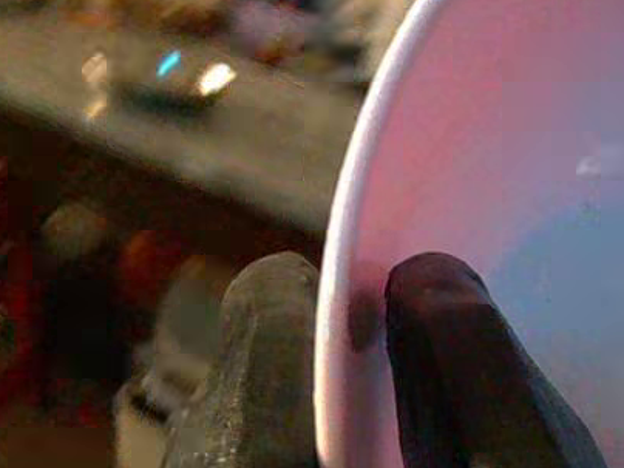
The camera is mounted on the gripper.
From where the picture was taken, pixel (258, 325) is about 0.07 m away.
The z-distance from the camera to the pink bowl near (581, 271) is 0.11 m.
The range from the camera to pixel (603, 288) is 0.11 m.
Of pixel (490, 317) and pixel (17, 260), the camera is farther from pixel (17, 260).
